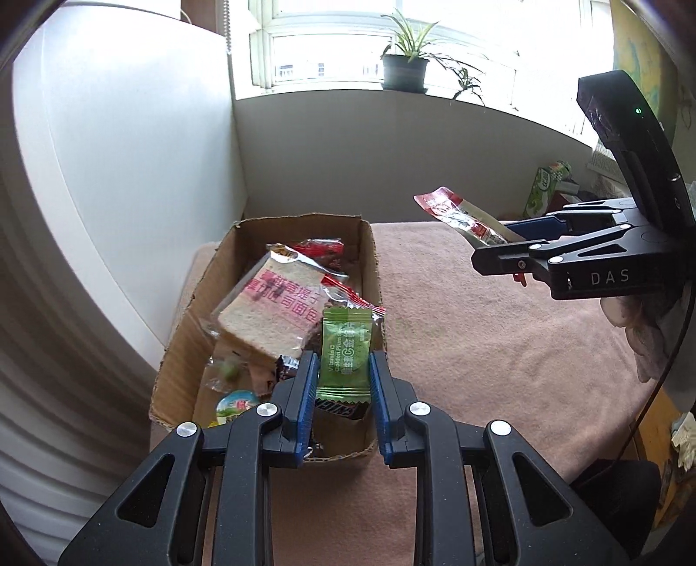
Relative to the camera, the small green candy packet at <346, 355> sits at a depth of 0.120 metres.
The estimated distance from the small green candy packet at <346, 355> to the wrapped bread slice at <270, 314> is 0.119 metres.
From where the picture was taken, the green carton at <546, 187> is about 0.782 metres away.
Out of the surface at <519, 404> and the potted plant at <405, 65>, the one further from the camera is the potted plant at <405, 65>.
From where the picture was taken, the open cardboard box at <183, 344> is about 0.197 metres away.
Comparing the surface at <422, 190> with the pink cloth at <500, 348>, the nearer to the camera is the pink cloth at <500, 348>.
